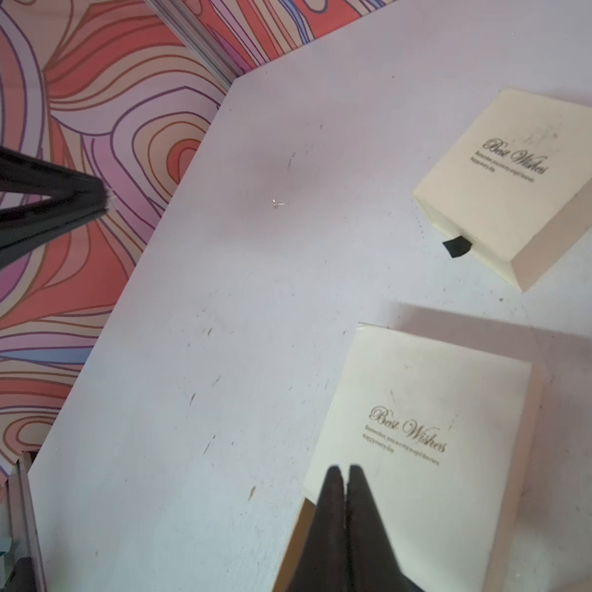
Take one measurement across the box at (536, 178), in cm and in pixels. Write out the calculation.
Actual span ≈ 8.6 cm
Edge pixels: (474, 121), (589, 226)
Span in pixels = √((589 − 474)² + (226 − 121)²) = 156 px
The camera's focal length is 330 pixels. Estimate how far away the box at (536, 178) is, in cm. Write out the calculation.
Depth = focal length × actual span / span in pixels = 330 × 8.6 / 156 = 18.2 cm
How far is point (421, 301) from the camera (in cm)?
21.9
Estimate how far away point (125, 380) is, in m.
0.423
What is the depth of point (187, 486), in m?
0.280
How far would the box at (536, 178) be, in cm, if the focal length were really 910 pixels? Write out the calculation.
Depth = focal length × actual span / span in pixels = 910 × 8.6 / 156 = 50.2 cm
